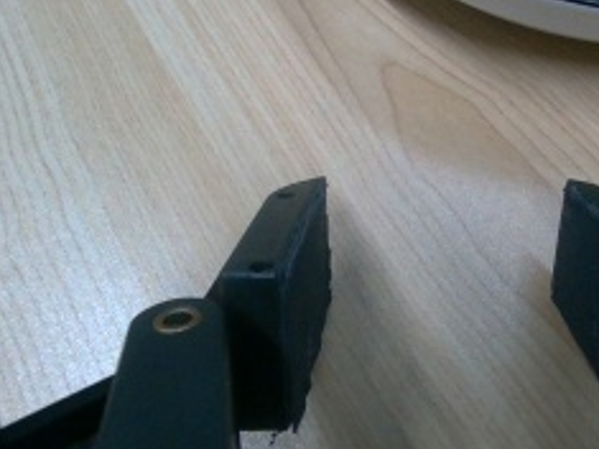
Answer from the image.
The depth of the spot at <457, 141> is 12.2 centimetres.
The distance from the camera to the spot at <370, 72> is 13.5 centimetres.
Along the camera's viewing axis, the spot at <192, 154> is 13.0 centimetres out.
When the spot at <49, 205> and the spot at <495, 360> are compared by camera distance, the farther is the spot at <49, 205>.
